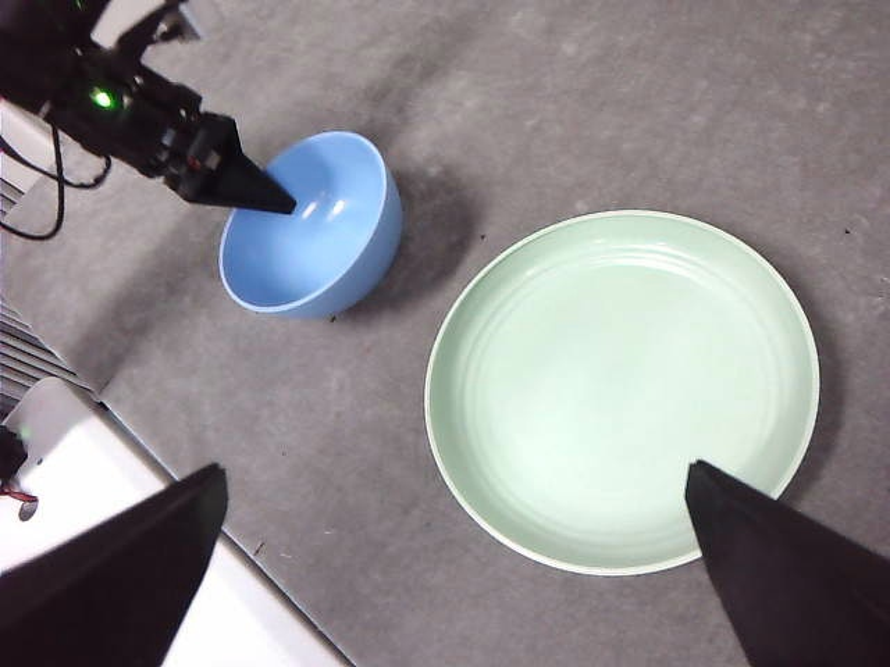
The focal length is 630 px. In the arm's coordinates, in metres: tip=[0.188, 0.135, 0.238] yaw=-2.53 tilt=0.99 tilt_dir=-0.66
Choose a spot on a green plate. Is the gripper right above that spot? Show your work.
Green plate: pixel (622, 391)
Spot straight below the gripper: (648, 620)
Gap right in the picture ≈ 0.006 m (measured parallel to the ground, though from here the point appears left of the landing spot)
Gap up in the picture ≈ 0.111 m
Picture right, in the arm's axes = (cos(yaw), sin(yaw)) = (cos(-2.53), sin(-2.53)) = (-0.819, -0.574)
Picture up, in the arm's axes = (-sin(yaw), cos(yaw)) = (0.574, -0.819)
Move = gap right × picture right + gap up × picture up = 0.006 × (-0.819, -0.574) + 0.111 × (0.574, -0.819) = (0.059, -0.094) m
New position = tip + move = (0.188, 0.135) + (0.059, -0.094) = (0.247, 0.041) m
Distance to move = √(0.059² + (-0.094)²) = 0.111 m
Lined up (within 0.02 m)? 0.111 ≥ 0.02, so no
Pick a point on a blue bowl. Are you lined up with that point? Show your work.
Blue bowl: pixel (313, 229)
Spot straight below the gripper: (648, 620)
Gap right in the picture ≈ -0.193 m
Gap up in the picture ≈ 0.267 m
Picture right, in the arm's axes = (cos(yaw), sin(yaw)) = (cos(-2.53), sin(-2.53)) = (-0.819, -0.574)
Picture up, in the arm's axes = (-sin(yaw), cos(yaw)) = (0.574, -0.819)
Move = gap right × picture right + gap up × picture up = -0.193 × (-0.819, -0.574) + 0.267 × (0.574, -0.819) = (0.311, -0.108) m
New position = tip + move = (0.188, 0.135) + (0.311, -0.108) = (0.499, 0.027) m
Distance to move = √(0.311² + (-0.108)²) = 0.329 m
Lined up (within 0.02 m)? 0.329 ≥ 0.02, so no
